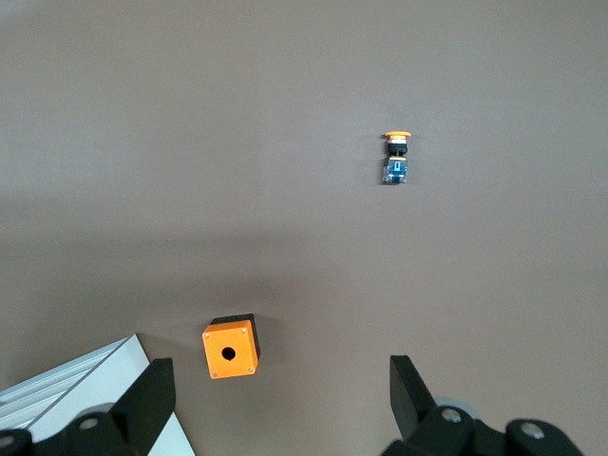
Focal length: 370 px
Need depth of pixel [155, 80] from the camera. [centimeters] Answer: I'd estimate 58.2 centimeters.
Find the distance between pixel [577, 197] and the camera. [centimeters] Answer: About 58.4 centimeters.
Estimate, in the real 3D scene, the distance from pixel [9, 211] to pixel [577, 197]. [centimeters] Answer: Somewhere around 93.8 centimeters.
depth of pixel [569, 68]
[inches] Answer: Roughly 22.0 inches from the viewpoint.
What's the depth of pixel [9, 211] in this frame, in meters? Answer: I'd say 0.618 meters.
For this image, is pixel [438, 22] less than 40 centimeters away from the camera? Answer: nope
